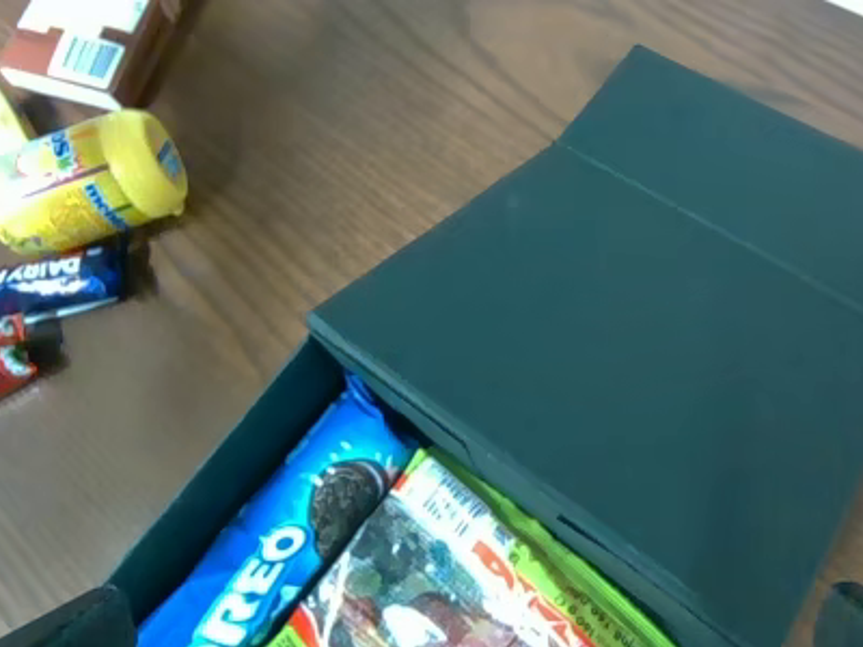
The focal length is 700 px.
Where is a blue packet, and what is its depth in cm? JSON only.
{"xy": [203, 632], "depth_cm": 27.8}
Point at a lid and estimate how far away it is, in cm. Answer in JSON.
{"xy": [650, 324], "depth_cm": 29.4}
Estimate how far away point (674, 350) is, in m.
0.29
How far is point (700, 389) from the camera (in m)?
0.28
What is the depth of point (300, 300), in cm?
36.7
